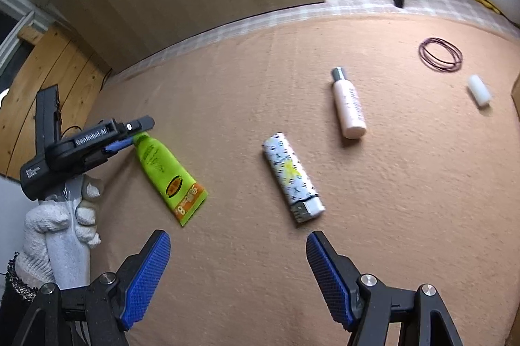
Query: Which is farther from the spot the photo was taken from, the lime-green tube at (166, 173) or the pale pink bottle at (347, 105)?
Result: The lime-green tube is deeper.
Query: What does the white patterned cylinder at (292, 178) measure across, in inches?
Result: 1.0 inches
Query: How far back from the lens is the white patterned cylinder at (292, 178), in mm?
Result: Somewhere near 183 millimetres.
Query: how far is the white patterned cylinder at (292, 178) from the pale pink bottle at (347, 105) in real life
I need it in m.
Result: 0.079 metres or so.
